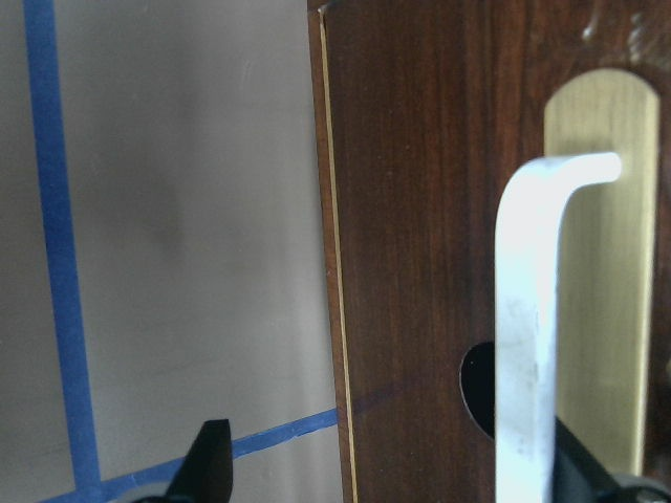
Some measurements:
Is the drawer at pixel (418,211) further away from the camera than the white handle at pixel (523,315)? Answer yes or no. Yes.
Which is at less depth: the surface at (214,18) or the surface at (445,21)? surface at (445,21)
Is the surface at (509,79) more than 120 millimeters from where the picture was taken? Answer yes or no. Yes.
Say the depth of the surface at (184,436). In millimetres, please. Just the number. 233
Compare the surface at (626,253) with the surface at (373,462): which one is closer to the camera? surface at (626,253)
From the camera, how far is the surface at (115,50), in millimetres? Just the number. 200
